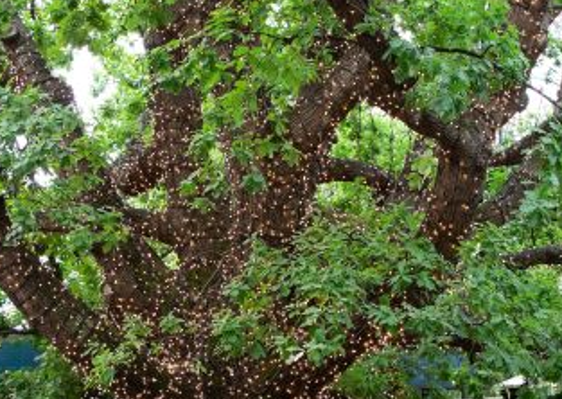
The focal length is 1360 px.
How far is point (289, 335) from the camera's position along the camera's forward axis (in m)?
11.9

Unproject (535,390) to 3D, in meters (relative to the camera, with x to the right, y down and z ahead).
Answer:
(2.30, 1.72, 12.18)

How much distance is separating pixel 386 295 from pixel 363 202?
2.31 m

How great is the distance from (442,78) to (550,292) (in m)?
3.65

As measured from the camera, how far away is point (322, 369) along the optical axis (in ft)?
42.2

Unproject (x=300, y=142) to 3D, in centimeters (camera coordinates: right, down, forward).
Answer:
(19, -53, 1288)

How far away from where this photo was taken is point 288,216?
13.1m

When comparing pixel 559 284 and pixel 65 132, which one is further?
pixel 559 284

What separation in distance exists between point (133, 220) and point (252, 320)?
2169 mm

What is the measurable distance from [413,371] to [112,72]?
8899 millimetres

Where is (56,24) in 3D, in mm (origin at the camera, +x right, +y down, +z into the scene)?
(-1906, -1485, 11700)

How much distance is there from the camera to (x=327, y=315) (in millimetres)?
11331

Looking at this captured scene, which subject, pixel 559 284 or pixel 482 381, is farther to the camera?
pixel 559 284

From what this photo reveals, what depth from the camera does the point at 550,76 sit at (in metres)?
13.0

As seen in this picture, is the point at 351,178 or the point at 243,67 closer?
the point at 243,67

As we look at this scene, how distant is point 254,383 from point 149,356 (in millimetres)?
1037

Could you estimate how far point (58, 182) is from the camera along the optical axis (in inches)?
496

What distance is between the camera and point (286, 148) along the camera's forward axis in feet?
40.0

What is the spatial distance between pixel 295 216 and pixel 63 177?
2.22 m

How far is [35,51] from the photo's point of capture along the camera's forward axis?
13.6 metres

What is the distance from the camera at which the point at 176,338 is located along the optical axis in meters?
13.0
